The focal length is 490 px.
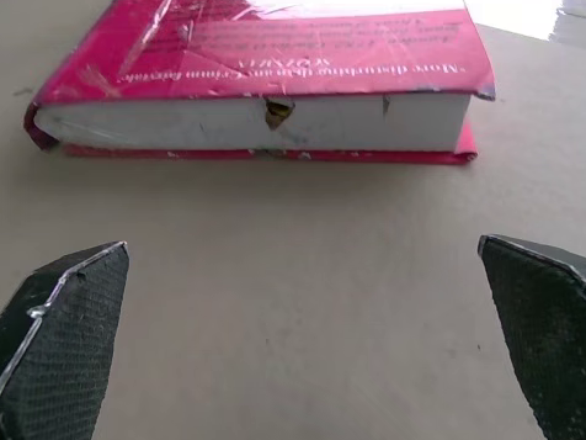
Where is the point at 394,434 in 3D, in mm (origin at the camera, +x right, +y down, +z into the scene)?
(23, 49, 115)

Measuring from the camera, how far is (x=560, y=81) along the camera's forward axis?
0.22 meters

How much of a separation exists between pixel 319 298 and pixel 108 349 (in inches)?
2.61

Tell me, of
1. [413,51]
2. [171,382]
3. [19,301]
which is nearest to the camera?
[19,301]

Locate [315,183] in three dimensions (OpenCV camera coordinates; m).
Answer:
(0.008, -0.013, 0.173)

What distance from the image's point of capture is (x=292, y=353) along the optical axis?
0.420ft

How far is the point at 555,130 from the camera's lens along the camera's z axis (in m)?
0.19

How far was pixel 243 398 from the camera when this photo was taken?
4.69 inches

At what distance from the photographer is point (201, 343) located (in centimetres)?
12.9

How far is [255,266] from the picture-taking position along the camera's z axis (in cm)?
14.7

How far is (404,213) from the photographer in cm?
16.3

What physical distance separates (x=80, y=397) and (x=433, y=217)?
4.76 inches

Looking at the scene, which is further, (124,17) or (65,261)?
(124,17)

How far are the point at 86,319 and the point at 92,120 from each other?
114mm

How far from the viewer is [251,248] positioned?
0.500 ft

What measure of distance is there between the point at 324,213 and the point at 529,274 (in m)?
0.08

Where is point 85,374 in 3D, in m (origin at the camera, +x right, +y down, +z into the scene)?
(-0.033, 0.025, 0.076)

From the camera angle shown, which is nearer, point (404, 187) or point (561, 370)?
point (561, 370)

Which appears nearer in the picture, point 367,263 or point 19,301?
point 19,301

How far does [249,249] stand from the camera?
0.498ft

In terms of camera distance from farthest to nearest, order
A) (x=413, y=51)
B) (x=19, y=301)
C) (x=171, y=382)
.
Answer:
(x=413, y=51)
(x=171, y=382)
(x=19, y=301)

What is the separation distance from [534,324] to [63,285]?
0.07 metres

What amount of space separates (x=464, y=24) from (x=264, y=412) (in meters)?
0.15
